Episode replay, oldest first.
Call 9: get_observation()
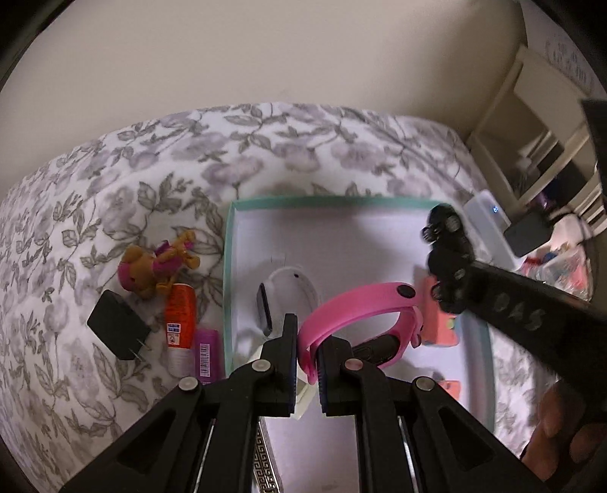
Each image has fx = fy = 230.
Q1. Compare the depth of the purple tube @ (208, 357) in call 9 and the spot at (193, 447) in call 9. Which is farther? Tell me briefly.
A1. Probably the purple tube @ (208, 357) in call 9.

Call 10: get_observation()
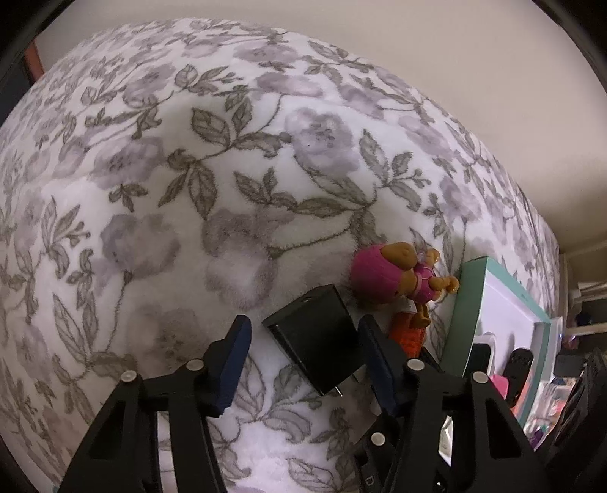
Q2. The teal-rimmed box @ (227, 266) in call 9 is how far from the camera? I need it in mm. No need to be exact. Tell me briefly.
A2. Around 174 millimetres.

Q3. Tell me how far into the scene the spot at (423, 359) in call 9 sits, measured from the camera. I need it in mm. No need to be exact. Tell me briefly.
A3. Maybe 179 millimetres.

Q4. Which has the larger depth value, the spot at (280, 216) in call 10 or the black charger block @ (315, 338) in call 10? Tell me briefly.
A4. The spot at (280, 216) in call 10 lies farther out.

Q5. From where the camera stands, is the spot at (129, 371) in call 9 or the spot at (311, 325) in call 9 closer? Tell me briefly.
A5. The spot at (311, 325) in call 9, I think.

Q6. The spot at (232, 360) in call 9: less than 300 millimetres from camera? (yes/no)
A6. yes

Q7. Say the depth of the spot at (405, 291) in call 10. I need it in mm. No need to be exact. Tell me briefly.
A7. I'd estimate 128 millimetres.

